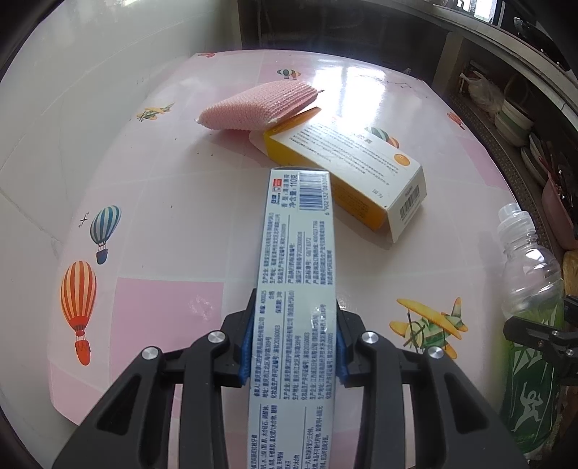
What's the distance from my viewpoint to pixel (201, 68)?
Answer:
Roughly 32.2 cm from the viewpoint.
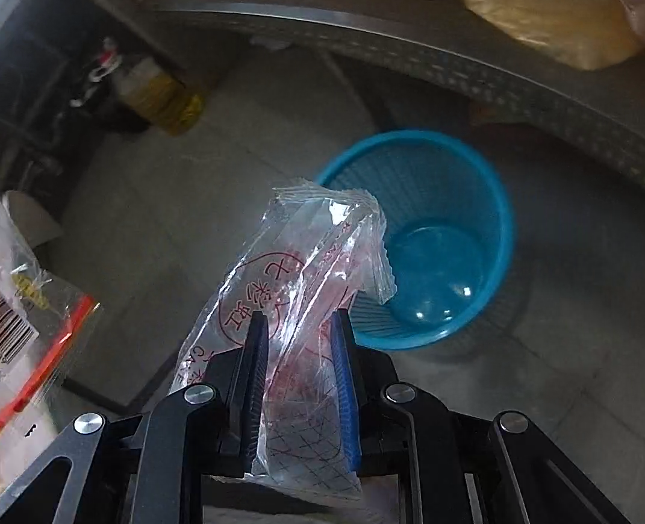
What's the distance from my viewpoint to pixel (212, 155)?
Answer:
Roughly 88.2 cm from the viewpoint.
